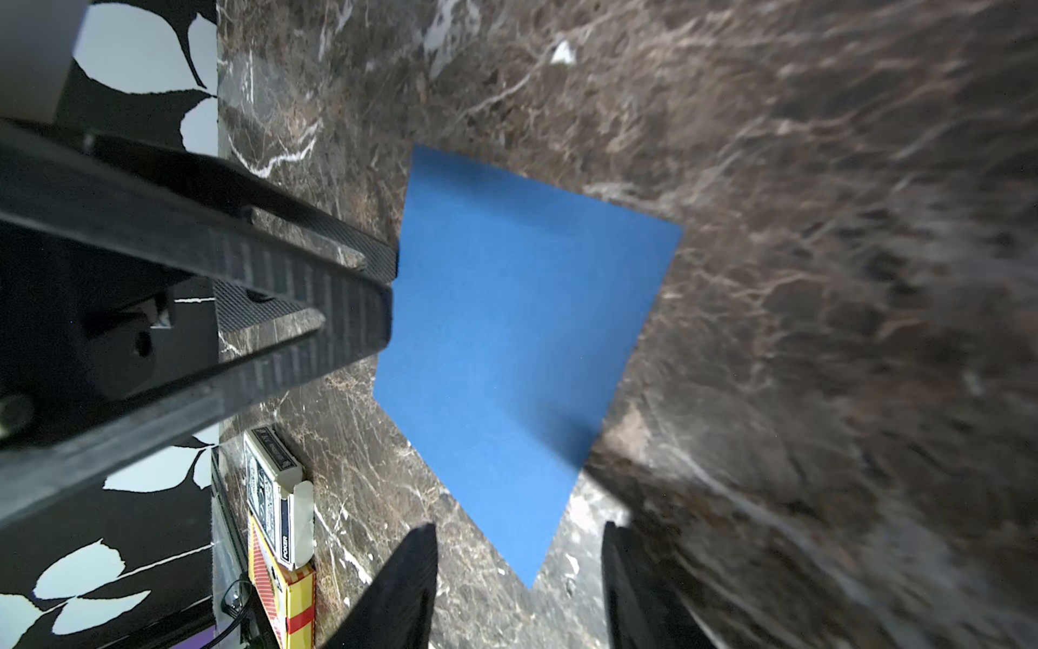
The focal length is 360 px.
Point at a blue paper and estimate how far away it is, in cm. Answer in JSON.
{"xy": [535, 269], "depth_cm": 11.6}
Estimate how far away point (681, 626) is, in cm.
6.1
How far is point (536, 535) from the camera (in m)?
0.123
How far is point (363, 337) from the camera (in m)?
0.087
